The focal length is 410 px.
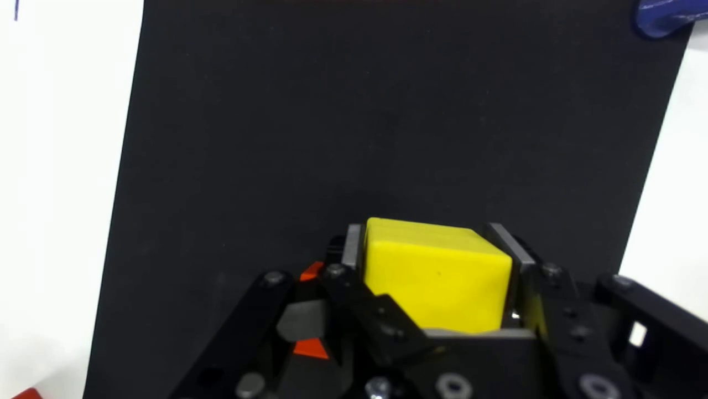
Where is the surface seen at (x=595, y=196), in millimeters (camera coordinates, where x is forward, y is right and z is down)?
(279, 165, -3)

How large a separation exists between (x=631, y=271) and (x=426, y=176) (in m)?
0.156

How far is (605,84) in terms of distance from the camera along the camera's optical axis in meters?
0.274

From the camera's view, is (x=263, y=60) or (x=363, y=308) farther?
(x=263, y=60)

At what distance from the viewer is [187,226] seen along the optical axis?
1.018ft

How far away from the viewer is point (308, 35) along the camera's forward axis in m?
0.290

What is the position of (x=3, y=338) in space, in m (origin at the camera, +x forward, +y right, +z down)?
(0.336, -0.292, 0.114)

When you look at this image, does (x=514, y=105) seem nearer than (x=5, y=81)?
Yes

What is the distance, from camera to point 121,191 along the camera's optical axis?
1.030ft

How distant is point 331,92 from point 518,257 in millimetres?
195

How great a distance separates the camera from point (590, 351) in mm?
83

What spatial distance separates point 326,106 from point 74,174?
206 mm

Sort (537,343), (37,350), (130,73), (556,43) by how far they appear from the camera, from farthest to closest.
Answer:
(37,350) > (130,73) > (556,43) > (537,343)

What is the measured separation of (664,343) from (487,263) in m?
0.050

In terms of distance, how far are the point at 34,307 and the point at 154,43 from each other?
23.4cm

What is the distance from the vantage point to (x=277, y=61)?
29.4 centimetres

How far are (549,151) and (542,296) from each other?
20.2cm

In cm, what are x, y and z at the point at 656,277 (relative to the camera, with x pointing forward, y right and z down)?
(28.1, 20.8, 5.3)

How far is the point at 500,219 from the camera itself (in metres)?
0.286

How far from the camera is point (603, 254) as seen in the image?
0.282m

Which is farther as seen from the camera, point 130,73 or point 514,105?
point 130,73

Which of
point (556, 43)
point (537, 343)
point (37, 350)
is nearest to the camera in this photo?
point (537, 343)

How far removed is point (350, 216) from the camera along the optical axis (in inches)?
11.68
